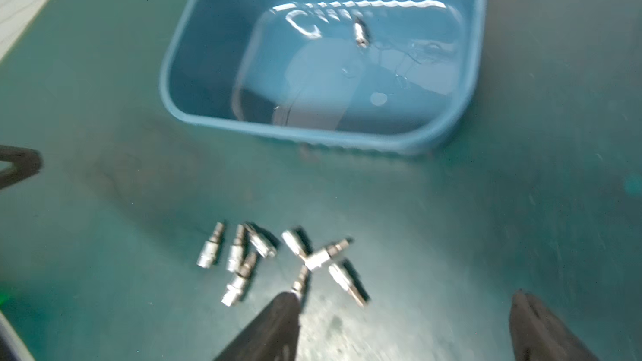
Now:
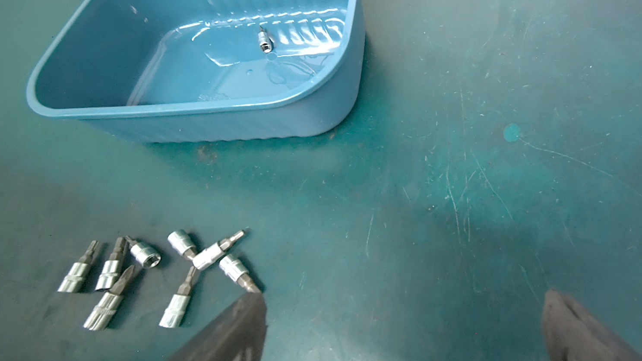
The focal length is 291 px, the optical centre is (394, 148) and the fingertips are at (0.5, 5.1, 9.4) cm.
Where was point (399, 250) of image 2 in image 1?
[498, 290]
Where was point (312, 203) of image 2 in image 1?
[411, 225]
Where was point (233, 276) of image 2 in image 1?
[342, 284]
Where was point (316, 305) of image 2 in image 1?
[416, 325]
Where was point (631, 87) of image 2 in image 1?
out of view
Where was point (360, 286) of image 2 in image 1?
[457, 316]
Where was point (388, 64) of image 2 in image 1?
[492, 76]
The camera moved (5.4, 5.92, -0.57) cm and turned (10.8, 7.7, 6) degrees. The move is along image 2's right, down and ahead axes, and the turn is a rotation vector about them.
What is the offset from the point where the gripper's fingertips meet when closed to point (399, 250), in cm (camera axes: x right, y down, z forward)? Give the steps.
In image 1: (498, 290)
Lens distortion: small
Without the rotation = (498, 290) rotated by (-10.8, -7.7, -6) degrees = (483, 346)
Parallax in y = 346 − 250 = 96 px
Pixels from centre = 346 − 148 = 198 px
Depth = (focal length × move down − pixels from centre × move ahead) / parallax = (291 × 5.92 − 198 × (-0.57)) / 96 = (1722.72 − (-112.86)) / 96 = 1835.58 / 96 = 19.1 cm
Right of the camera ≈ 0.3 cm
Down from the camera ≈ 6.3 cm
Offset = (right, down, depth) − fingertips = (0.3, 6.3, 19.1) − (0.5, 5.1, 9.4) = (-0.2, 1.2, 9.7) cm
If I closed now, would that point be between the fingertips? no
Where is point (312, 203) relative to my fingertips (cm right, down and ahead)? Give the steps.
In image 1: (411, 225)
Lens distortion: small
Without the rotation = (411, 225) rotated by (-10.8, -7.7, -6) degrees = (383, 287)
Parallax in y = 287 − 203 = 84 px
Pixels from centre = 287 − 148 = 139 px
Depth = (focal length × move down − pixels from centre × move ahead) / parallax = (291 × 5.92 − 139 × (-0.57)) / 84 = (1722.72 − (-79.23)) / 84 = 1801.95 / 84 = 21.5 cm
Right of the camera ≈ -6.0 cm
Down from the camera ≈ 3.8 cm
Offset = (right, down, depth) − fingertips = (-6.0, 3.8, 21.5) − (0.5, 5.1, 9.4) = (-6.5, -1.3, 12.1) cm
If I closed now, would that point be between the fingertips? no
